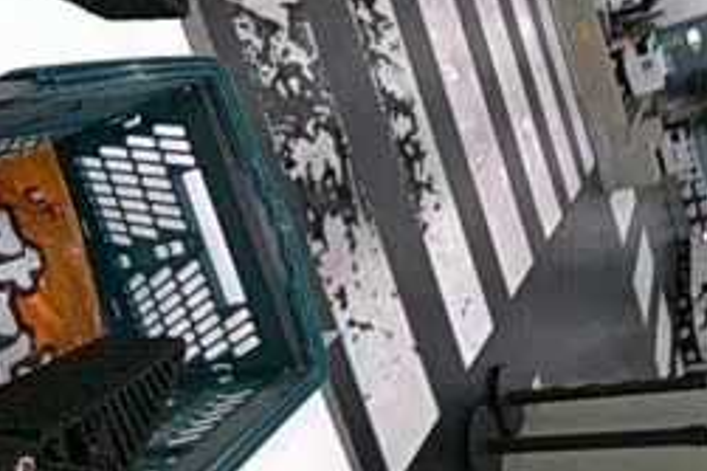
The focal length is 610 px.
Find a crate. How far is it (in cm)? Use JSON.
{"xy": [145, 125], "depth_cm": 38.0}
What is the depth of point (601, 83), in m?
6.873
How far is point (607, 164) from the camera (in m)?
6.412
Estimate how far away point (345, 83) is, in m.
2.256
